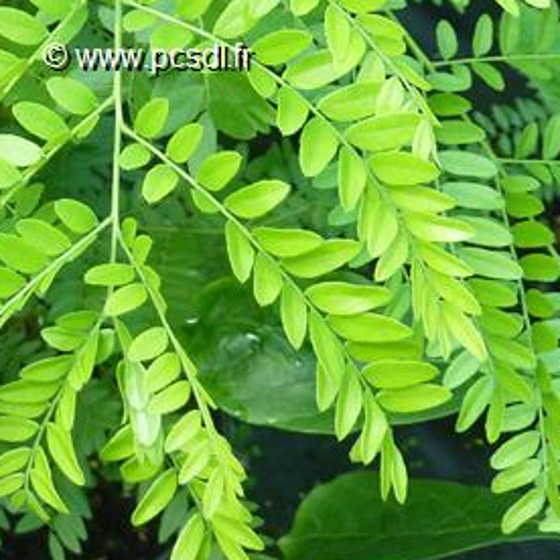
(1) What distance is the dark green leaf near 392,524 from the camera at?
A. 1.33 meters
B. 0.82 meters
Solution: A
